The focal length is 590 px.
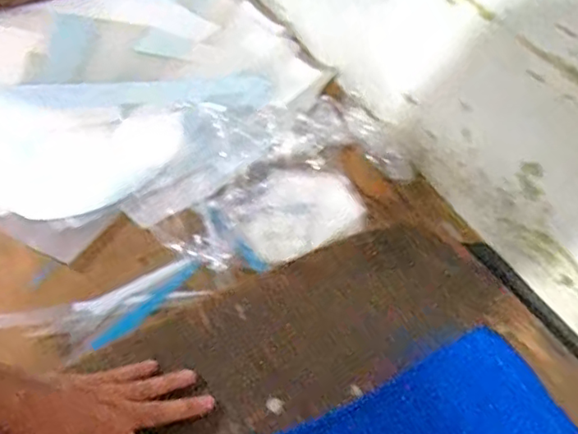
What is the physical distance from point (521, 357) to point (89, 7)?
799 mm

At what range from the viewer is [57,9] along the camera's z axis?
0.92 m

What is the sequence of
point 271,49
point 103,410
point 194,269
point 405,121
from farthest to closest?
point 271,49 → point 405,121 → point 194,269 → point 103,410

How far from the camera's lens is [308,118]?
2.695 feet

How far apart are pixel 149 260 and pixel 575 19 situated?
535 mm

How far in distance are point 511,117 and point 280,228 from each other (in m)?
0.30

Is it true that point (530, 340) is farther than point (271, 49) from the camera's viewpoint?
No

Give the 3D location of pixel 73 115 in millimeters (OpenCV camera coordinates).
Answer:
(-308, -145, 836)

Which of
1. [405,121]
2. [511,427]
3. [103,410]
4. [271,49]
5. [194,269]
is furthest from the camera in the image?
[271,49]

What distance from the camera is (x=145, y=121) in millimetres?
859

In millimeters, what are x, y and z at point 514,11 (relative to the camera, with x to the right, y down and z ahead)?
(232, -211, 603)

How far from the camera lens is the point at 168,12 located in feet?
3.18

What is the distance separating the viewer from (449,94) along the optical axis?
2.409ft

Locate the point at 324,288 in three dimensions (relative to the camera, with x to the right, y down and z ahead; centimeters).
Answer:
(4.1, 8.2, 66.7)

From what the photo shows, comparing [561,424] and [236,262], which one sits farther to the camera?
[236,262]

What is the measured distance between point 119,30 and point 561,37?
65.1 centimetres

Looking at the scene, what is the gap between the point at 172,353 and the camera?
618mm

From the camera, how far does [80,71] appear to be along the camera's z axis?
888mm

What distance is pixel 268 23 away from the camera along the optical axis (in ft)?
3.37

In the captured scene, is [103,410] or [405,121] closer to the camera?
[103,410]

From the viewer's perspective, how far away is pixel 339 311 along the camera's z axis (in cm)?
64.8

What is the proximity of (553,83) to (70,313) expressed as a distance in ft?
1.89

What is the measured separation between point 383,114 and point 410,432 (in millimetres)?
486
